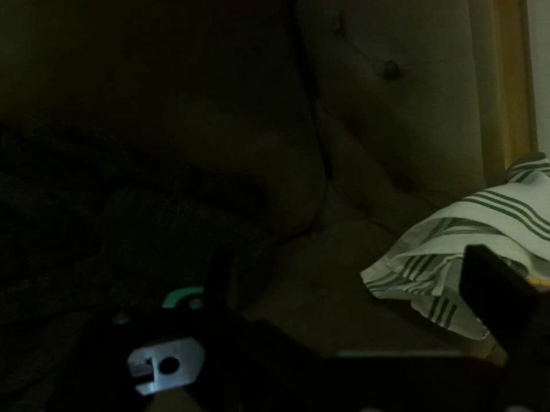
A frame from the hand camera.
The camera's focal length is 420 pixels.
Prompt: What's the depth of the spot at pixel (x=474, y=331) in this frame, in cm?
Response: 57.8 cm

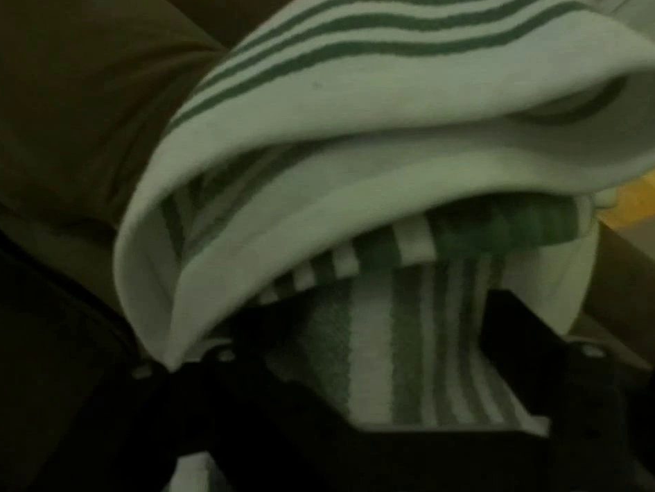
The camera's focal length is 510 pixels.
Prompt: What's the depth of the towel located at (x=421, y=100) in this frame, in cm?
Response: 12.5 cm

